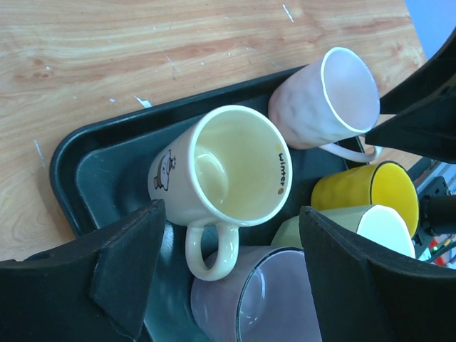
**Question:** Can you see if the tray at [100, 163] is left of the fingertips?
**Answer:** yes

**Question:** Report the distance the tray at [100, 163] lies ahead of the fingertips along the gripper's heading. A rough figure will do. Say it as you would aloud.
**Answer:** seven centimetres

